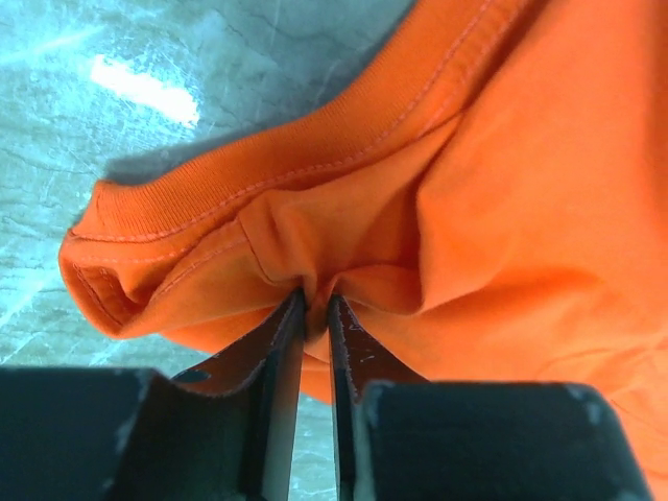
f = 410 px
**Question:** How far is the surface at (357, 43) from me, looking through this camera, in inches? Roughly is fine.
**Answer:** 4

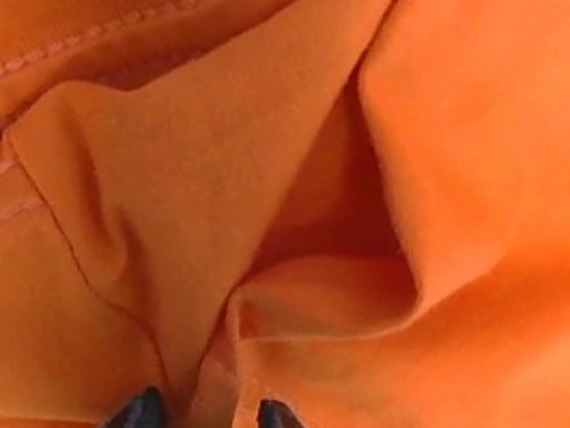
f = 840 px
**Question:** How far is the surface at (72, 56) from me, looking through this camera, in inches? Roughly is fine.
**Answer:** 5

